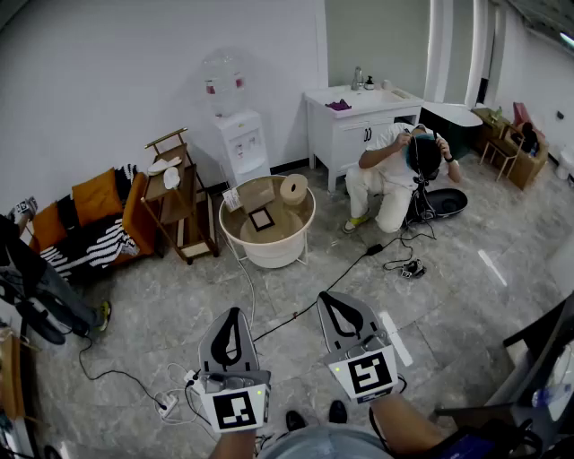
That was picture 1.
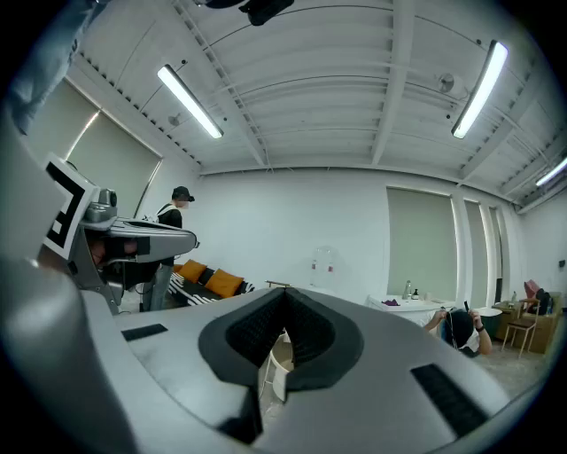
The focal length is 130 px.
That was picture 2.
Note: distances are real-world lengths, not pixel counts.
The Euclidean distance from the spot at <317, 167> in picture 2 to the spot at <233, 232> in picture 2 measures two hundred centimetres.
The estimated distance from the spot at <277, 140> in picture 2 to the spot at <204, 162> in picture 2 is two hundred nineteen centimetres.
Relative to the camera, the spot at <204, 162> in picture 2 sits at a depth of three hundred centimetres.
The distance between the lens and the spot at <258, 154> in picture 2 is two hundred twenty-four centimetres.
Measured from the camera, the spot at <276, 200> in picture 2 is two hundred thirty-six centimetres away.
